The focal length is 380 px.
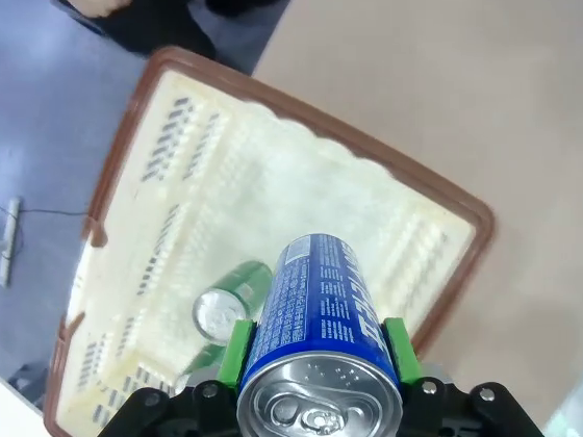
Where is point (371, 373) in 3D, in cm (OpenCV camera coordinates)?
(2.2, 4.3, 9.8)

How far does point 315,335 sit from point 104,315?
0.985ft

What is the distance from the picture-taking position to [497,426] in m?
0.08

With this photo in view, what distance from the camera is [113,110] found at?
1364mm

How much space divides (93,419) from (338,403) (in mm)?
364

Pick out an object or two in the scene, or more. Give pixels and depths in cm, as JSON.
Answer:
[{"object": "blue can", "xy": [319, 300], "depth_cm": 12.8}, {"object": "open Shopping basket", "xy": [377, 164], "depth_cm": 22.0}, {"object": "green can", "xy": [232, 300], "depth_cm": 31.5}]

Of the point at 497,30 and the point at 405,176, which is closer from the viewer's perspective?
the point at 405,176

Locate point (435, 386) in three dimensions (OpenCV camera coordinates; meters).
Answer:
(0.042, 0.048, 0.096)

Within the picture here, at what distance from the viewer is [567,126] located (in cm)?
37.7

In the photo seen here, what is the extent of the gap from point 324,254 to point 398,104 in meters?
0.29

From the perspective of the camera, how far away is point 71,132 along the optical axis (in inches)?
55.02

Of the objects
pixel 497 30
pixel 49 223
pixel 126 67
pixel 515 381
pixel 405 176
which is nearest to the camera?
pixel 405 176

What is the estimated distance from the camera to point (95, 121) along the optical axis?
1.38 m

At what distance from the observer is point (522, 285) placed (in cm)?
40.7

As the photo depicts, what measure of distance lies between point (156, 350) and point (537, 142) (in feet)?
1.85

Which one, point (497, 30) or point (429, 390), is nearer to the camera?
point (429, 390)

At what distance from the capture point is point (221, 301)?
316 mm

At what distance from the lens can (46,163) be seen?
1430mm
